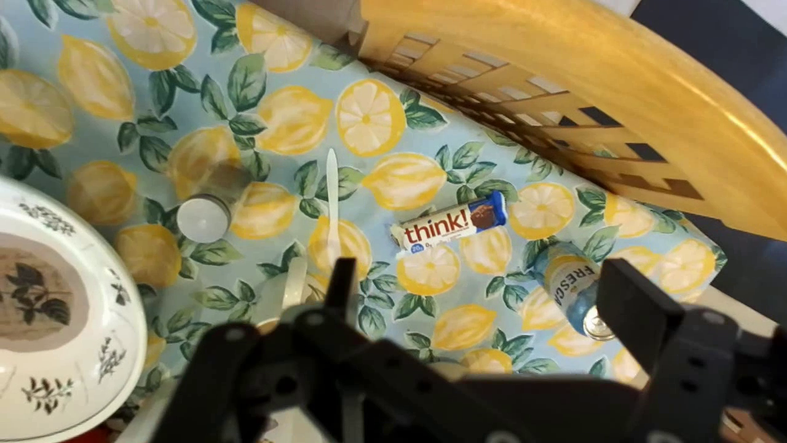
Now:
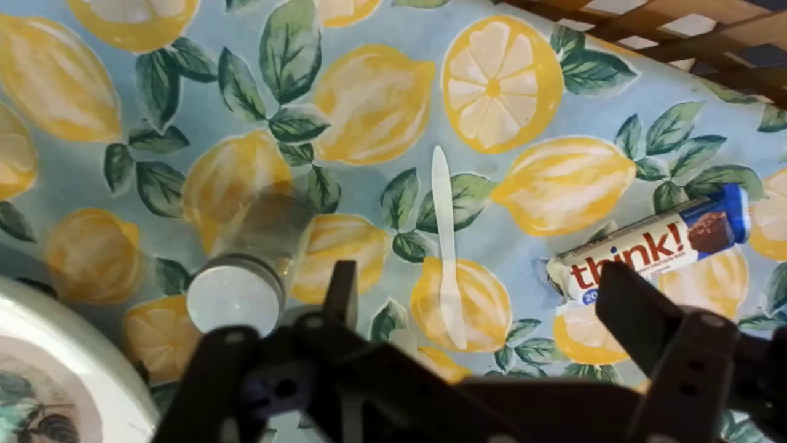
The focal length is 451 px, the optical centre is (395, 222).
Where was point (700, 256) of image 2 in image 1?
[478, 230]
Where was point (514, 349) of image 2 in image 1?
[372, 280]
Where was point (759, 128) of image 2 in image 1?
[514, 160]
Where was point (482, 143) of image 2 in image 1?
[358, 150]
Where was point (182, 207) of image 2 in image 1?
[167, 167]
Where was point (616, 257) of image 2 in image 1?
[430, 226]
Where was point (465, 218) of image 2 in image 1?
[345, 193]
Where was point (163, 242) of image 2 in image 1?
[151, 188]
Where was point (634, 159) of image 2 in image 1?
[445, 170]
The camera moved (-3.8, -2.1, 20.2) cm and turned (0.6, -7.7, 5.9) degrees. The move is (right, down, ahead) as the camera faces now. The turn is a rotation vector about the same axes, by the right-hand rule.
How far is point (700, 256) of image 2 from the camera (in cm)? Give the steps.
Same point in image 1: (478, 230)
Lens distortion: small
Without the rotation = (478, 230) rotated by (-0.6, 7.7, -5.9) degrees = (543, 223)
Shift in x = 543 − 700 = -157 px
Pixels from centre = 543 − 395 = 148 px
Depth = (focal length × move right − pixels from centre × move ahead) ÷ shift = (451 × (-3.8) − 148 × 20.2) ÷ (-157) = (-1713.8 − 2989.6) ÷ (-157) = -4703.4 ÷ (-157) = 30.0 cm
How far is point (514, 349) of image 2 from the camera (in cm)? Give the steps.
Same point in image 1: (372, 280)
Lens distortion: small
Without the rotation = (372, 280) rotated by (-0.6, 7.7, -5.9) degrees = (439, 284)
Shift in x = 439 − 514 = -75 px
Pixels from centre = 439 − 395 = 44 px
Depth = (focal length × move right − pixels from centre × move ahead) ÷ shift = (451 × (-3.8) − 44 × 20.2) ÷ (-75) = (-1713.8 − 888.8) ÷ (-75) = -2602.6 ÷ (-75) = 34.7 cm
